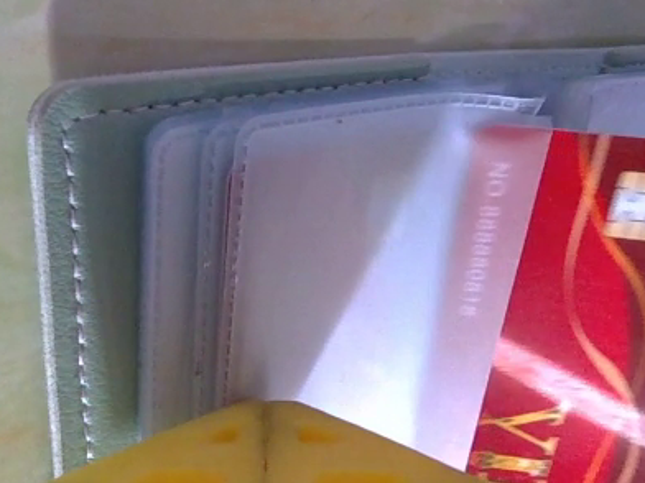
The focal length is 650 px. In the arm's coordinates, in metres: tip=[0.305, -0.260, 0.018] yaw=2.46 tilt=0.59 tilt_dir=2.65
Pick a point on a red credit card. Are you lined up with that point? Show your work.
Red credit card: at (621, 342)
Spot straight below the gripper: (265, 395)
Offset right in the picture ≈ 0.055 m
Offset up in the picture ≈ 0.001 m
Picture right, in the arm's axes = (cos(yaw), sin(yaw)) = (cos(2.46), sin(2.46)) = (-0.777, 0.630)
Picture up, in the arm's axes = (-sin(yaw), cos(yaw)) = (-0.630, -0.777)
Move = offset right × picture right + offset up × picture up = 0.055 × (-0.777, 0.630) + 0.001 × (-0.630, -0.777) = (-0.043, 0.034) m
Target = tip + move = (0.305, -0.260) + (-0.043, 0.034) = (0.262, -0.226) m
Distance to move = √((-0.043)² + 0.034²) = 0.055 m
Lined up (within 0.02 m)? 0.055 ≥ 0.02, so no
